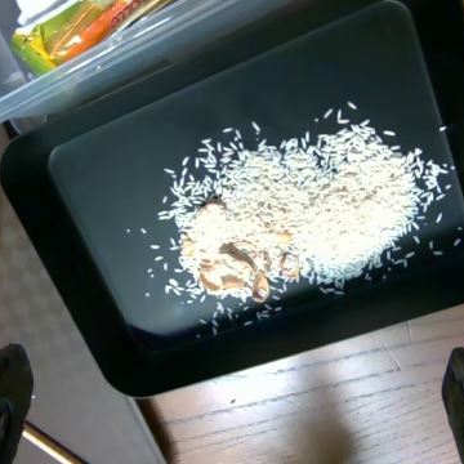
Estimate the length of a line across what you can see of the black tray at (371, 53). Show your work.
Actual size ≈ 20.2 cm
Edges: (217, 45), (308, 348)
Size in the image = sqrt((308 - 217)^2 + (348 - 45)^2) = 316 px
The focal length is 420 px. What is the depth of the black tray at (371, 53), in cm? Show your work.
Depth = focal length * actual size / size in the image = 420 * 20.2 / 316 = 26.8 cm
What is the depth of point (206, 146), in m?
0.27
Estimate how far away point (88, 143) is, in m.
0.28
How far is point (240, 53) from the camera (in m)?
0.25
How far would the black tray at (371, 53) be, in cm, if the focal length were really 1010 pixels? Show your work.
Depth = focal length * actual size / size in the image = 1010 * 20.2 / 316 = 64.6 cm
